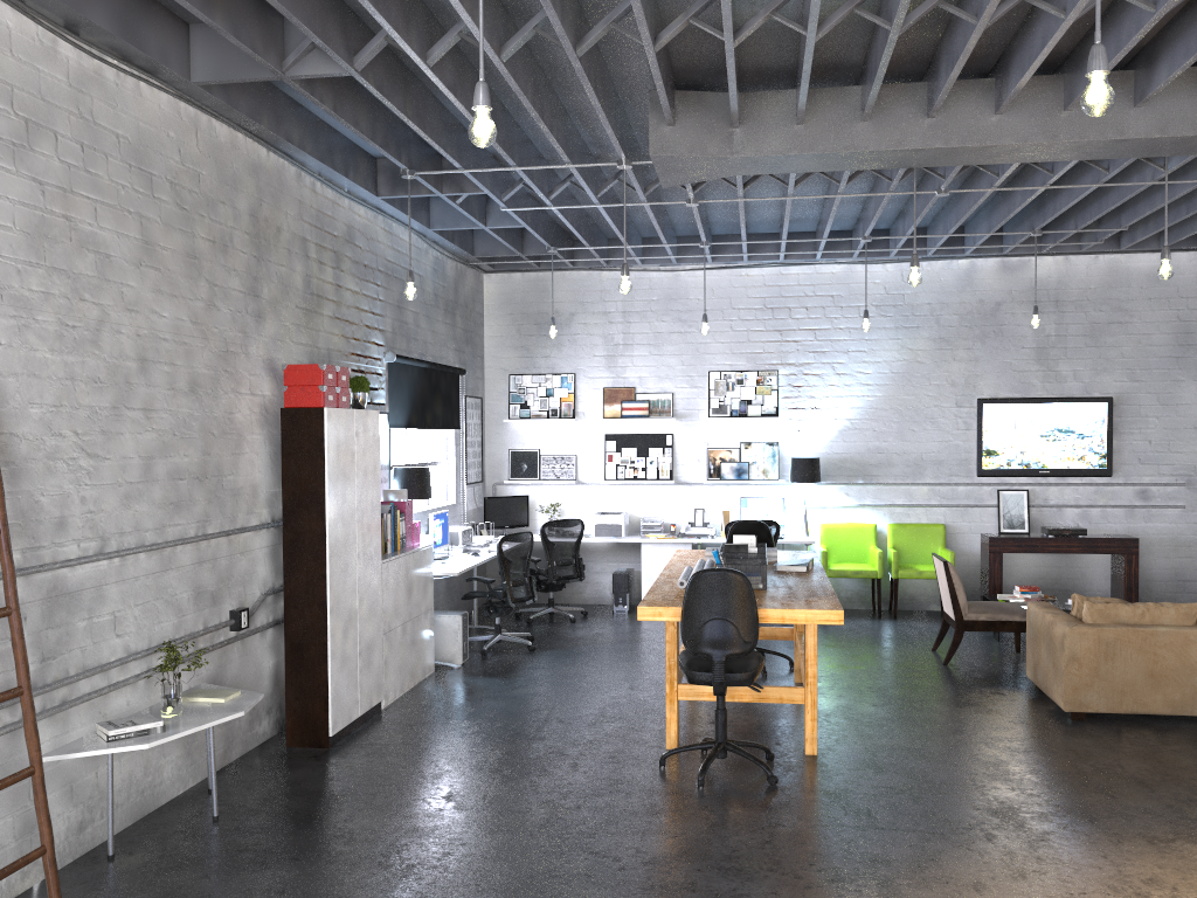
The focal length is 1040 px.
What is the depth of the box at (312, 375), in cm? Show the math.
Endpoints: (283, 374), (340, 375)
Real size ~ 34.2 cm
Size in the image = sqrt((340 - 283)**2 + (375 - 374)**2) = 57 px
Distance from the camera = focal length * real size / size in the image = 1040 * 34.2 / 57 = 624.0 cm
